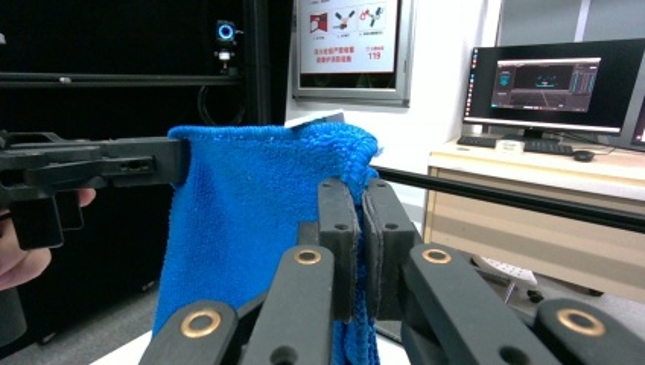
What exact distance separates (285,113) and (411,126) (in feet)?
2.166

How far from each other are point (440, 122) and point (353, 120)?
0.388 m

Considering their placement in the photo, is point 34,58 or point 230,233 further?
point 34,58

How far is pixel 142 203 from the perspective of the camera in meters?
1.436

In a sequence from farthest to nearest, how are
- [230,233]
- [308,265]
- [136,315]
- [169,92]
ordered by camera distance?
[136,315] > [169,92] > [230,233] > [308,265]

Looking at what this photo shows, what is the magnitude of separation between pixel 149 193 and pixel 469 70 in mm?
1584

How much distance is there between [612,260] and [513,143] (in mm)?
503

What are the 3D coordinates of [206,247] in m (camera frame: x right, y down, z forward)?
(-0.064, 0.036, 0.183)

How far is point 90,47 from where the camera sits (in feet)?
3.523

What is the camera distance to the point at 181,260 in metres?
0.188

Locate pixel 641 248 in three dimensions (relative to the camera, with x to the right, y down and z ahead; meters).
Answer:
(1.010, 0.211, 1.041)

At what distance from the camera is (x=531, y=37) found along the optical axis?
5.169ft

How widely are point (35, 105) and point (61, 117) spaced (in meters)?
0.073

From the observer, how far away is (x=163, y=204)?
1513 mm

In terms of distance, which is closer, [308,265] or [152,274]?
[308,265]

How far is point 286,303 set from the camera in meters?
0.055

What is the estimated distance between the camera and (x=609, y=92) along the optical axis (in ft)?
4.175

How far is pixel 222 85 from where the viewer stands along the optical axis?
1511mm

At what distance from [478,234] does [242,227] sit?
4.533 ft

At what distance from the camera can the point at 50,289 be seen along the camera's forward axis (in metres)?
1.228

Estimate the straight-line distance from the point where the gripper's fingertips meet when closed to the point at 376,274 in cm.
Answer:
3.8

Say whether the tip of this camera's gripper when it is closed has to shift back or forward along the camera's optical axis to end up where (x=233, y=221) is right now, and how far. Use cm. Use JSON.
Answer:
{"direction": "forward", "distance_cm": 6.0}

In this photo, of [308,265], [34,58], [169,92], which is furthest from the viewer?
[169,92]

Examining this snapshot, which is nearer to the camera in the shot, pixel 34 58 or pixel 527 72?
pixel 34 58

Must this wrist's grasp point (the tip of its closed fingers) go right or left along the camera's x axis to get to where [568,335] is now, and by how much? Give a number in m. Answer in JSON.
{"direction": "right", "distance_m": 0.028}

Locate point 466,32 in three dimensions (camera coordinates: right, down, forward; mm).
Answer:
(644, -668, 1467)

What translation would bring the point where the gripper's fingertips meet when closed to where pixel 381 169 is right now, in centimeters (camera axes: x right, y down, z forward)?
(19.5, -5.0, 103.0)
